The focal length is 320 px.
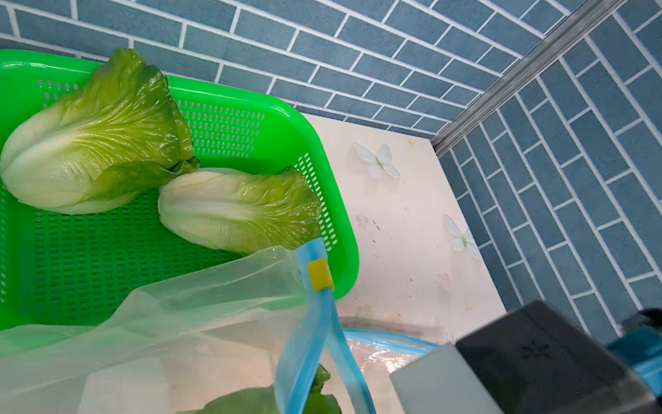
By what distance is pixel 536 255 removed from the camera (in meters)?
0.698

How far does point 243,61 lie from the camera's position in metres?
0.504

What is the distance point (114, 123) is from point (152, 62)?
22.6 cm

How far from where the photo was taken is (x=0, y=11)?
13.65 inches

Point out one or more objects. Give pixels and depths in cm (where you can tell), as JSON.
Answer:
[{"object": "zipper bag", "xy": [65, 340]}, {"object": "larger cabbage", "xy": [90, 137], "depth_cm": 26.6}, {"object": "yellow slider", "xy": [320, 274]}, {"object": "smaller cabbage", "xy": [238, 211], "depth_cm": 32.9}]

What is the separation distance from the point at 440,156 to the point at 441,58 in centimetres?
26.7

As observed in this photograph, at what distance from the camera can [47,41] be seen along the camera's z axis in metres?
0.385

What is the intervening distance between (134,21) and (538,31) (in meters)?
0.671

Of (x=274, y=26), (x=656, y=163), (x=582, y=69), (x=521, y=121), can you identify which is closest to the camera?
(x=274, y=26)

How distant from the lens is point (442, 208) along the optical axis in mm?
743

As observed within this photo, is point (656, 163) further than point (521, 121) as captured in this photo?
No

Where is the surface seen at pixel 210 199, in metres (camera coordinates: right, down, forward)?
(-0.126, -0.006, 0.321)

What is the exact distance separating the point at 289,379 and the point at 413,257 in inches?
21.30

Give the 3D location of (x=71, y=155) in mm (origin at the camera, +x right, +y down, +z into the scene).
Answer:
(-230, -43, 263)

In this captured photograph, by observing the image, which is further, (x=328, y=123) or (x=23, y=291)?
(x=328, y=123)

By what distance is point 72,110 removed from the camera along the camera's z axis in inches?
10.65

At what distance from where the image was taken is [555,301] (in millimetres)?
668

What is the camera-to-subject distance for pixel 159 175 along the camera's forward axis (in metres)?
0.297
